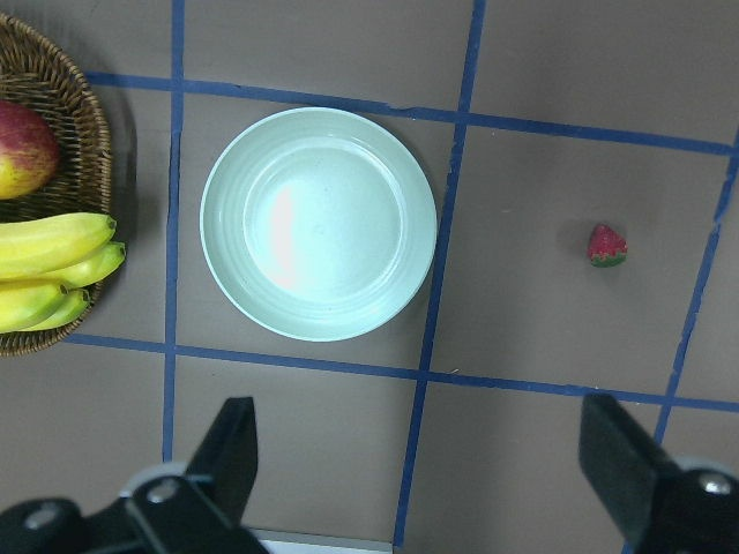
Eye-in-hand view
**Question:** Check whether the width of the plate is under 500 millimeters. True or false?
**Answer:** True

